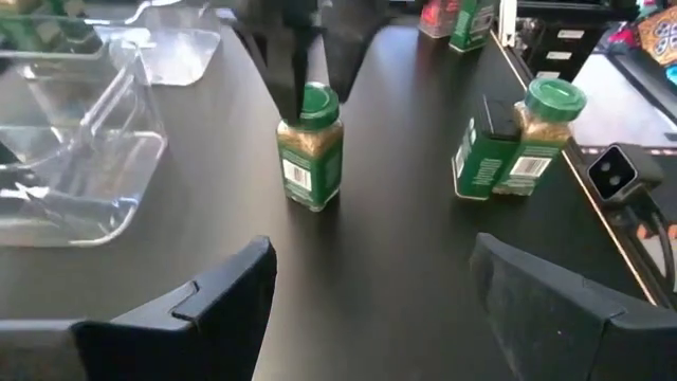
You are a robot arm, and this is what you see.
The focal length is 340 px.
Question: how far is it the jar at [311, 139] to the green lid at [555, 101]
Answer: 19.3 centimetres.

Question: Please work out how wide the jar at [311, 139] is.
Answer: 5.1 centimetres.

Question: How far back from the lens is the jar at [311, 139]?
Answer: 25.3 centimetres.

Question: At what distance from the camera does the green lid at [555, 101] appear?
Answer: 26.6 centimetres.

